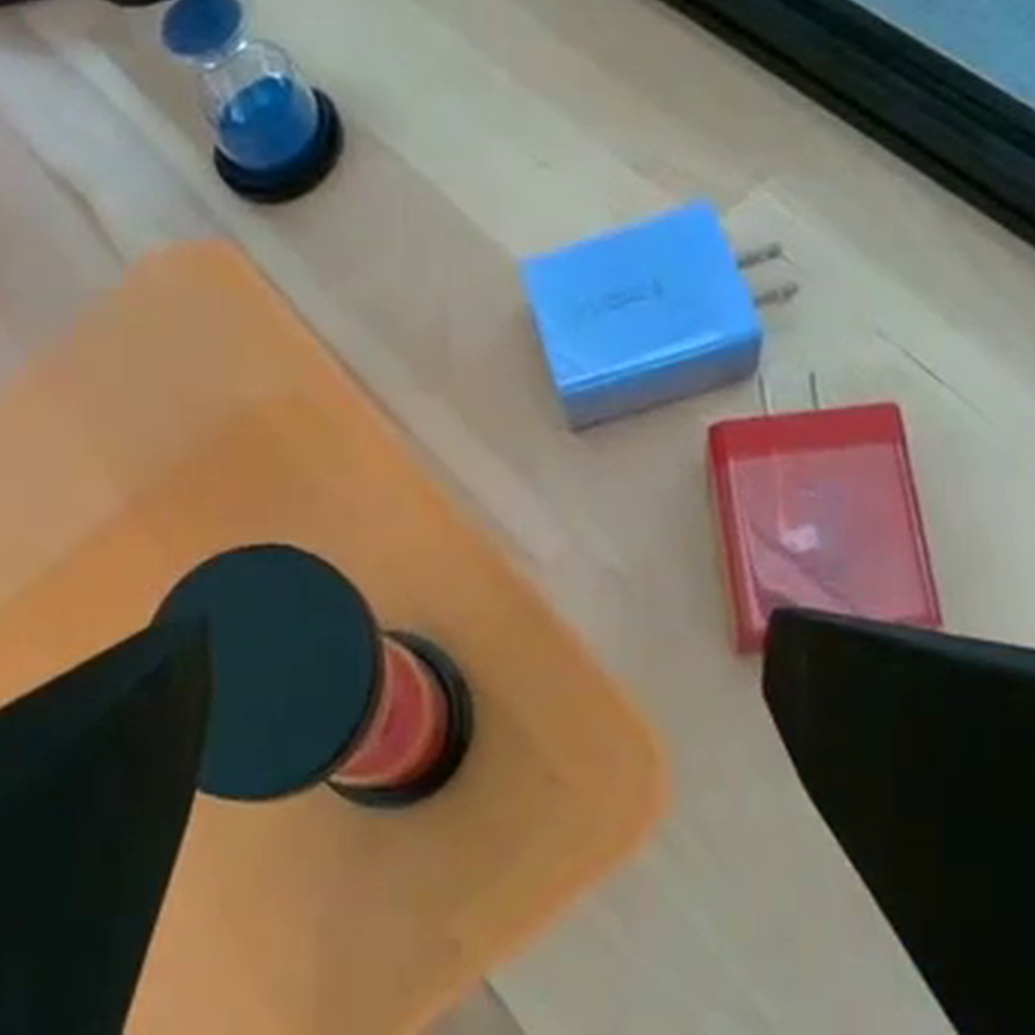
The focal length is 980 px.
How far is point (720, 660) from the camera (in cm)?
25.3
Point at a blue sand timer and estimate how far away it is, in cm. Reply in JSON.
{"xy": [275, 115], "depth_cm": 32.0}
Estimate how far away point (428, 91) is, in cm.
33.8
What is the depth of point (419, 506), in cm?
28.8
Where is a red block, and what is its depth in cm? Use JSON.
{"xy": [822, 537], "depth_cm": 23.2}
